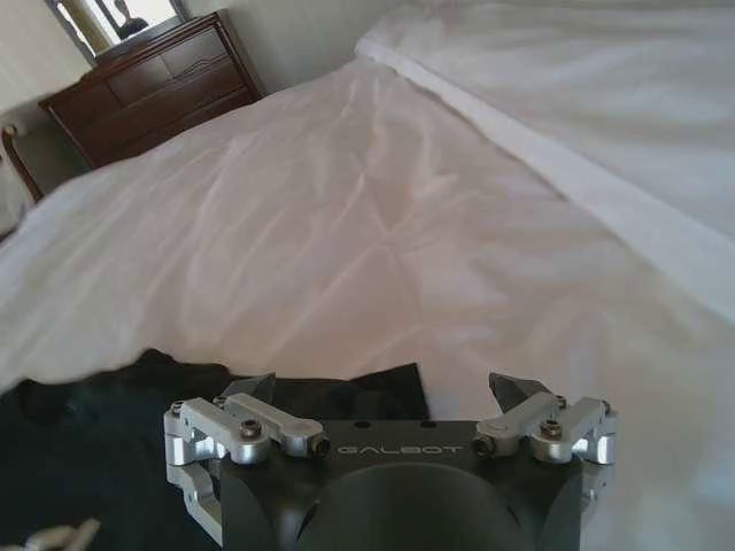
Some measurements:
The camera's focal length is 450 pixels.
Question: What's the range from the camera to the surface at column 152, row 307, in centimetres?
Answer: The surface at column 152, row 307 sits about 52.7 cm away.

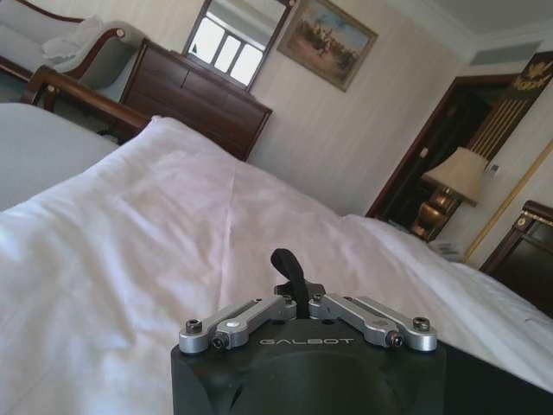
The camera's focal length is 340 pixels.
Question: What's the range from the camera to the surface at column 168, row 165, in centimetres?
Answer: The surface at column 168, row 165 sits about 91.0 cm away.

